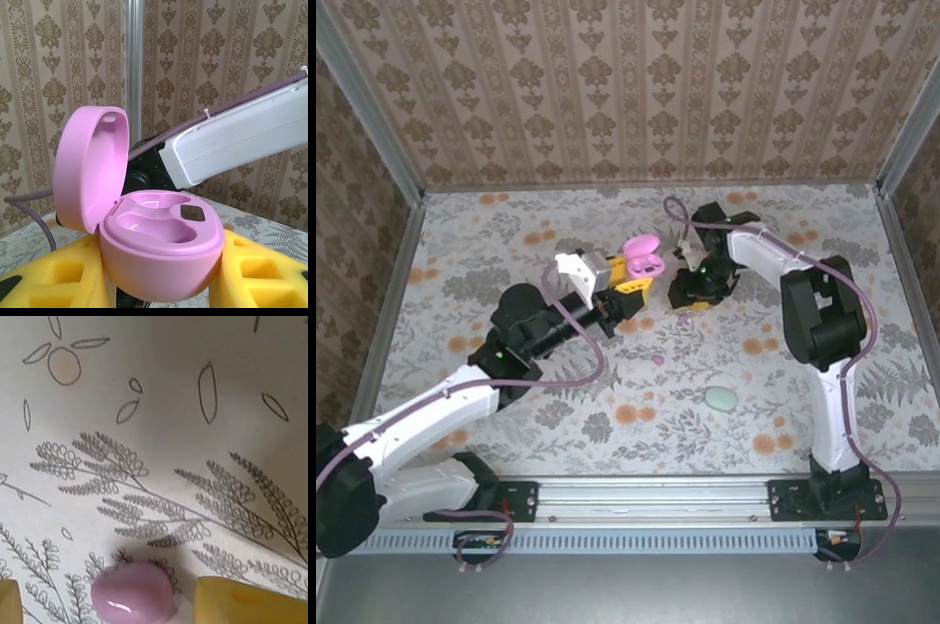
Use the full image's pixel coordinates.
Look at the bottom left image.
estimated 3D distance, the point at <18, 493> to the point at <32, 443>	0.018m
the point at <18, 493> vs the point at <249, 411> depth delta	0.032m
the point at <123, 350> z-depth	0.097m
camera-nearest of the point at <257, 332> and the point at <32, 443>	the point at <257, 332>
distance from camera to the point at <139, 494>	0.112m
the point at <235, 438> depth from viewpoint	0.097m
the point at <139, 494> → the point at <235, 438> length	0.029m
